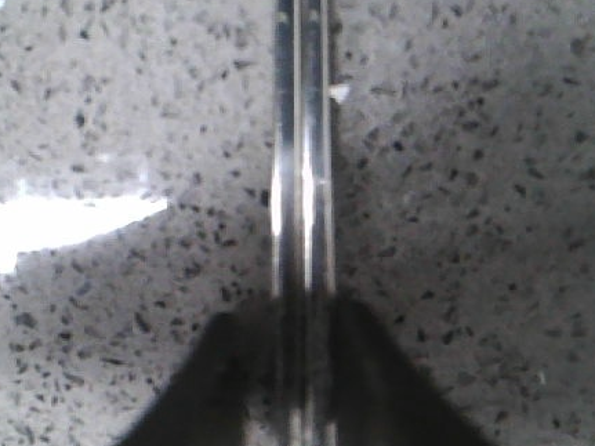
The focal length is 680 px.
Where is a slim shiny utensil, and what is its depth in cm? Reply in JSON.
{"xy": [303, 286], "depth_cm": 12.1}
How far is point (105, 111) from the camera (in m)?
0.116
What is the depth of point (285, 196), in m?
0.118
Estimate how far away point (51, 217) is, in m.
0.119
